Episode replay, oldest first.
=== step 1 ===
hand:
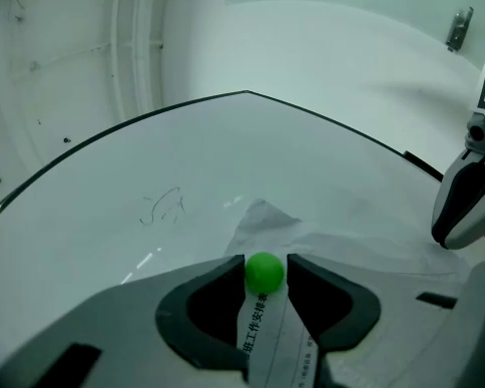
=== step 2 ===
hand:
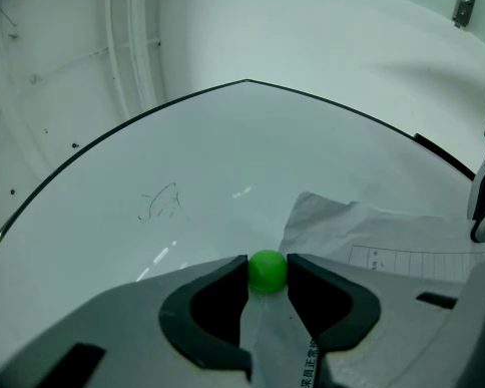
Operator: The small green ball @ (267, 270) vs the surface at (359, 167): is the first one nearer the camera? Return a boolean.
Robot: True
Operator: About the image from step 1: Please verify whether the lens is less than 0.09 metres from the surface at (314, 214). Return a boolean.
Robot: False
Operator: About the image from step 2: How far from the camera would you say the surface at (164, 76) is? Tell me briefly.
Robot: Approximately 1.507 metres.
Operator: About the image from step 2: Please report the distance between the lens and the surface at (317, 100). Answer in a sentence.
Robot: The depth is 0.336 metres.
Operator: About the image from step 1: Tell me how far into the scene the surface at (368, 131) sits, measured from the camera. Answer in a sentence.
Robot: The camera is 0.624 metres from the surface at (368, 131).
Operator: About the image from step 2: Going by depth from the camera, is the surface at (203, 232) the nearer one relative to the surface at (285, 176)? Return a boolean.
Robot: True
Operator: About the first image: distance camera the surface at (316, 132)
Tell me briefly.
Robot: 0.291 metres or so.
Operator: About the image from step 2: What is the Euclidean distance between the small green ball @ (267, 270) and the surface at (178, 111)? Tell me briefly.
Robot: Close to 0.342 metres.
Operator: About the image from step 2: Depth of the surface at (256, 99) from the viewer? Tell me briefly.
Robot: Looks like 0.323 metres.
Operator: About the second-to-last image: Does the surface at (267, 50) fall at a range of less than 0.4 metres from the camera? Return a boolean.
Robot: False
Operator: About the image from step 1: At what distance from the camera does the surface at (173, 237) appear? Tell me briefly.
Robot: About 0.124 metres.
